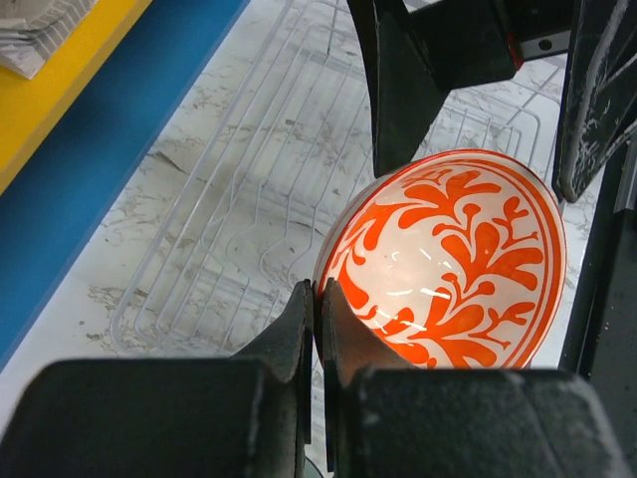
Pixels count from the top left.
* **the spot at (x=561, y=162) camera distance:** 0.129m
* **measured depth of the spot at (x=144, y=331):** 0.383m
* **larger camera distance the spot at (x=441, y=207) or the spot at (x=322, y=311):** the spot at (x=441, y=207)
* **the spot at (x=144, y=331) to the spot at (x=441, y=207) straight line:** 0.328m
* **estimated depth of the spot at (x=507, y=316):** 0.175m
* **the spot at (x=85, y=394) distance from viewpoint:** 0.033m
